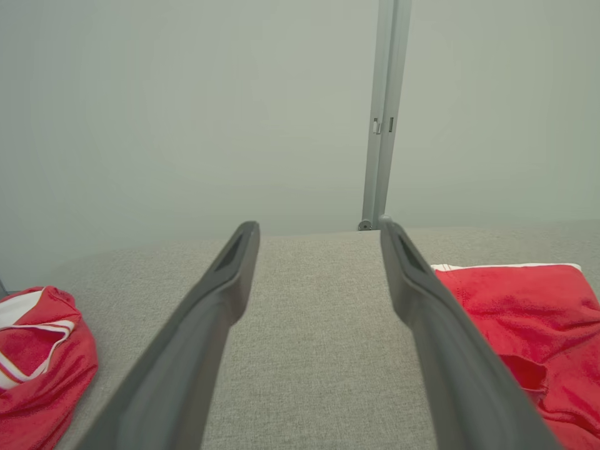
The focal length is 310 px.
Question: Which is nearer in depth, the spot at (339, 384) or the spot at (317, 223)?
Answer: the spot at (339, 384)

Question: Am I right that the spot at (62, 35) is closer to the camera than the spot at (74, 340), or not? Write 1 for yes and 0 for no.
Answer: 0

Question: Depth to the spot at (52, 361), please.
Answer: 24 cm

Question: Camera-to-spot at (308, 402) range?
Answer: 24 cm

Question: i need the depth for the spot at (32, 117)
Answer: 62 cm

